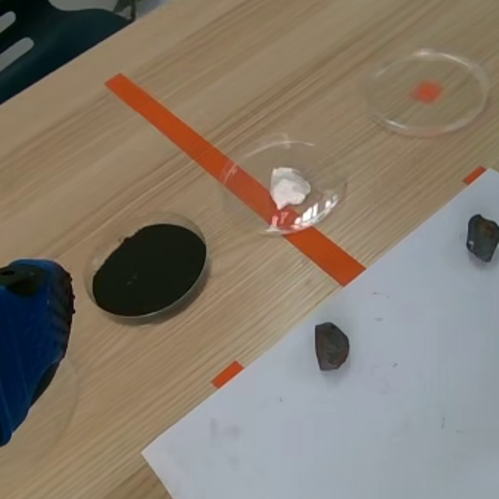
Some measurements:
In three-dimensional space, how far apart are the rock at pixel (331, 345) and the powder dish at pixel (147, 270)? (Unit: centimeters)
14.7 centimeters.
